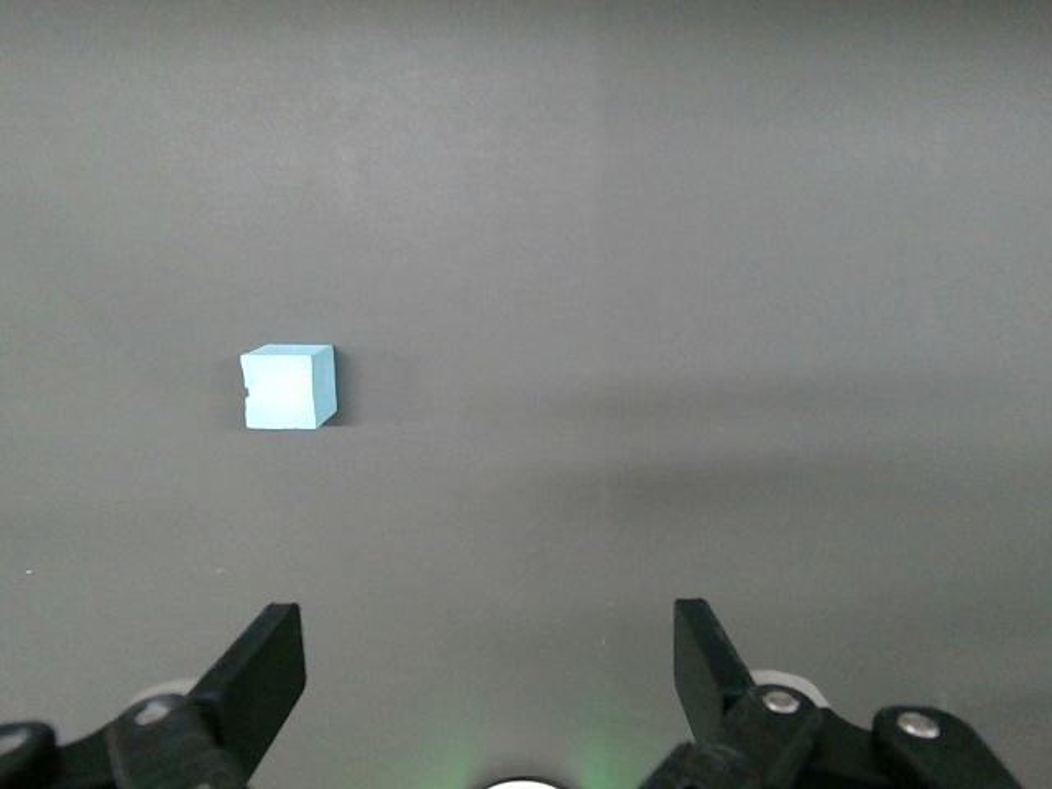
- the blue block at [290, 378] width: 0.072 meters
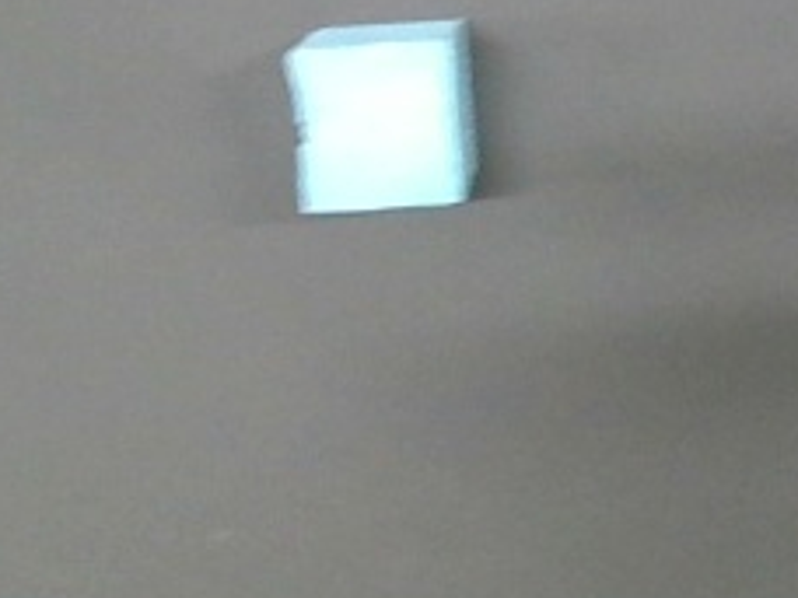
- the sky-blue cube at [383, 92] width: 0.065 meters
